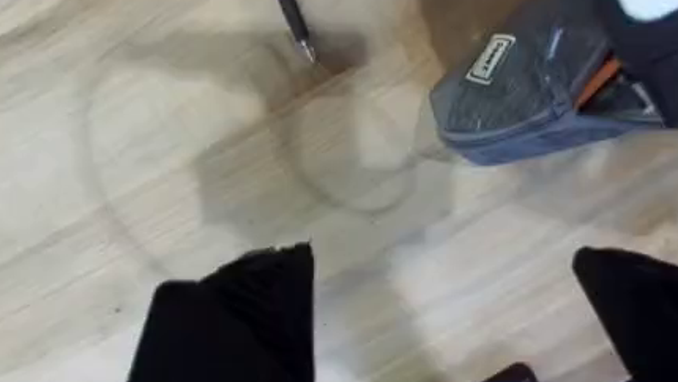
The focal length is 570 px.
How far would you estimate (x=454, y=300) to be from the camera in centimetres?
48.0

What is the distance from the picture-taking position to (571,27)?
405mm

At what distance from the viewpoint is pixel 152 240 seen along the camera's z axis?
434 millimetres

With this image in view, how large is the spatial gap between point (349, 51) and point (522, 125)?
0.463 feet

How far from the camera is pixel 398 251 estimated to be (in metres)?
0.466

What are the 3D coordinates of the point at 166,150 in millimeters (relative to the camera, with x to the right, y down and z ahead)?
(-129, -30, 427)

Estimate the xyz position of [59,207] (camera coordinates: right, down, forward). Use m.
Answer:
(-0.209, 0.012, 0.420)

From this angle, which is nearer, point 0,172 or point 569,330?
point 0,172

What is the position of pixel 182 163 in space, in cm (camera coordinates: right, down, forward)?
(-11.8, -2.1, 43.0)

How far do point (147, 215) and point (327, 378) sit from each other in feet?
0.649

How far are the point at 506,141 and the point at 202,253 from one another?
238 mm

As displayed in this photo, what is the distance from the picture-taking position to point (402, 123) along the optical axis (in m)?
0.452

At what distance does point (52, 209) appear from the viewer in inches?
16.51

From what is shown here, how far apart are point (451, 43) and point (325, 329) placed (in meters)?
0.246

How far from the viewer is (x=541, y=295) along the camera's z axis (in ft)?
1.614

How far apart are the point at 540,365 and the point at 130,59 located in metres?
0.418

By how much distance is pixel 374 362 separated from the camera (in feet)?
1.565

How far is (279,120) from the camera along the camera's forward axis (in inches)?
17.19

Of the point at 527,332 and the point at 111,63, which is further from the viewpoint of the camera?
the point at 527,332

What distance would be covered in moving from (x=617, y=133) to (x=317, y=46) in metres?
0.219

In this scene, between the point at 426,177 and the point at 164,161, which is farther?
the point at 426,177
